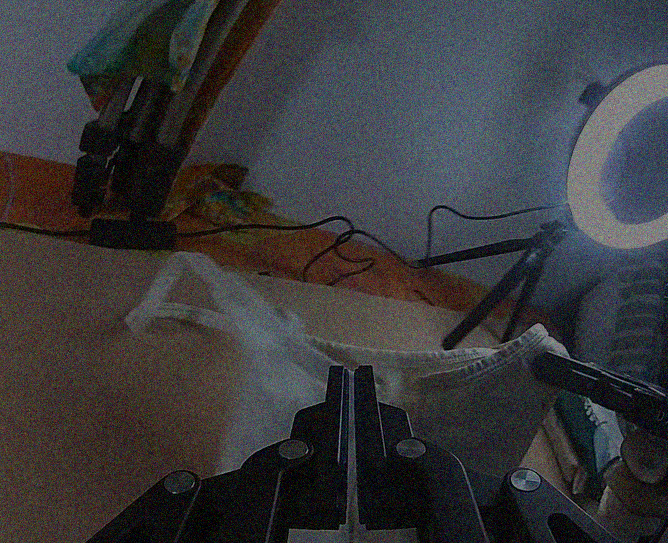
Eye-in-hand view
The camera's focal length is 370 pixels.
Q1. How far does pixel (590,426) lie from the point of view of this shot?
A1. Maybe 39.5 cm.

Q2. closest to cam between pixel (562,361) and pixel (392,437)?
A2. Pixel (392,437) is nearer.

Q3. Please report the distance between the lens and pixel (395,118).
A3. The depth is 33.8 cm.

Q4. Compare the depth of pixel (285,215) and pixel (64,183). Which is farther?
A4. pixel (285,215)

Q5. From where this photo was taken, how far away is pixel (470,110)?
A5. 34.7 cm or so.

